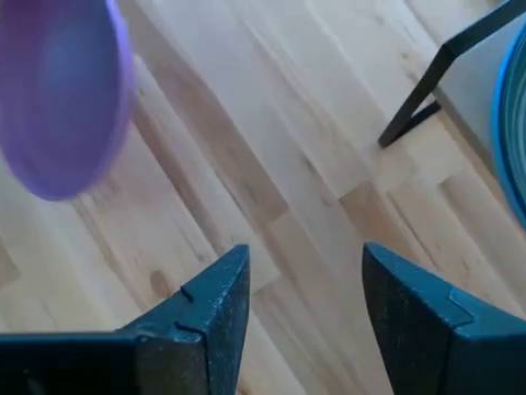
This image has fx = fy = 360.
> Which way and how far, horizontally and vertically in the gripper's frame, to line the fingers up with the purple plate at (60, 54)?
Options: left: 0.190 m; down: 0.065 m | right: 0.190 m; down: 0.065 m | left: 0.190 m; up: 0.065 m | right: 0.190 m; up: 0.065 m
left: 0.190 m; up: 0.065 m
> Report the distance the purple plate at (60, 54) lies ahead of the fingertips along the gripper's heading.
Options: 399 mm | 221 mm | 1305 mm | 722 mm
221 mm
